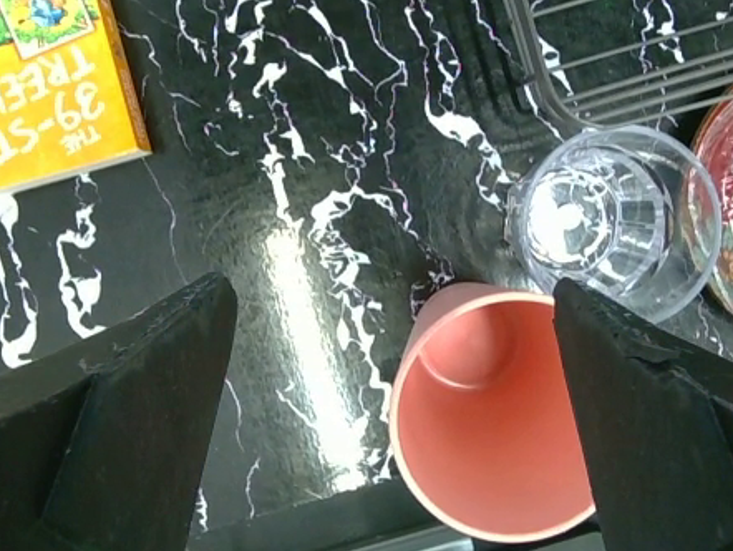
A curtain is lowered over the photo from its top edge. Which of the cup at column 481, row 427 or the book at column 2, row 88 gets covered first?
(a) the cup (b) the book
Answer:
b
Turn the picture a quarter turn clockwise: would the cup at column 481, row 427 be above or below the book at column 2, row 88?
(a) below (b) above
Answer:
a
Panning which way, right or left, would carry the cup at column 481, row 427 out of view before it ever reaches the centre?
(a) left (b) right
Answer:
a
